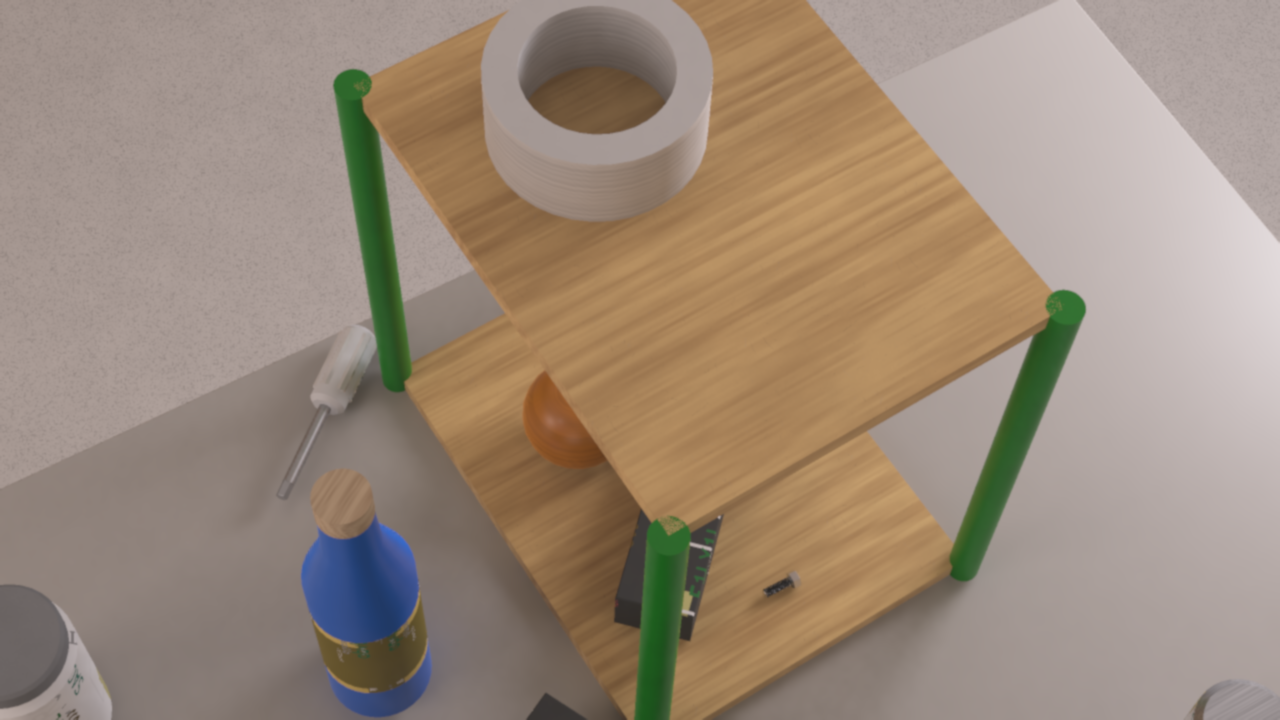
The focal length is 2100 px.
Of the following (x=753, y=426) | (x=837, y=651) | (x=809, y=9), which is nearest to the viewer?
(x=753, y=426)

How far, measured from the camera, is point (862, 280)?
0.998 meters

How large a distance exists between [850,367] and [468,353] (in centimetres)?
39.3

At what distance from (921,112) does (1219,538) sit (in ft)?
1.159

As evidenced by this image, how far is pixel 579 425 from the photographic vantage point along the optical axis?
1.225 meters

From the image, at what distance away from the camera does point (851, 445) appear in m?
1.285

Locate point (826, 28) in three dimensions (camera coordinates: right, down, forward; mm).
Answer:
(95, -169, 1072)

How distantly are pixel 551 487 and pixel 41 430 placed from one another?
123.8cm

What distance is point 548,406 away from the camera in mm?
1229

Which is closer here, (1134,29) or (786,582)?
(786,582)

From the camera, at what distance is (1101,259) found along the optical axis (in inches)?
53.92

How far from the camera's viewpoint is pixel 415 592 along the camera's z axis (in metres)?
1.106

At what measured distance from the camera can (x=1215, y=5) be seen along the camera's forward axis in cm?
268.1

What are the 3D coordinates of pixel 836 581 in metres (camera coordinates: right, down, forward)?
(0.116, 0.131, 1.241)

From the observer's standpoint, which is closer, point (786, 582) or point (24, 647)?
point (24, 647)

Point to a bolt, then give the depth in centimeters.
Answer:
(783,584), 123.1 centimeters

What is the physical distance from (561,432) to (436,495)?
99mm

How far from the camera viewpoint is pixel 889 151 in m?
1.035
